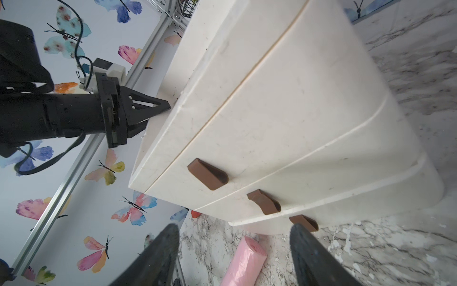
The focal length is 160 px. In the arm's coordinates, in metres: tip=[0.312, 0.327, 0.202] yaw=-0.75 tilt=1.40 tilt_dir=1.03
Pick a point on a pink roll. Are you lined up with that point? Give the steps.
Pink roll: at (245, 267)
Where the gripper would land if it went straight down: (367, 281)
Offset right in the image ≈ -0.155 m
Offset up in the image ≈ 0.032 m
Image right, in the arm's axes = (cos(yaw), sin(yaw)) = (cos(-0.75), sin(-0.75)) = (0.732, -0.682)
Image up, in the arm's axes = (-sin(yaw), cos(yaw)) = (0.682, 0.732)
Move = offset right · image right + offset up · image up = -0.155 · (0.732, -0.682) + 0.032 · (0.682, 0.732) = (-0.092, 0.129) m
New position = tip + move = (0.312, 0.327) + (-0.092, 0.129) = (0.220, 0.456) m
Length of the move = √((-0.092)² + 0.129²) = 0.158 m
Lined up (within 0.02 m)? 0.158 ≥ 0.02, so no
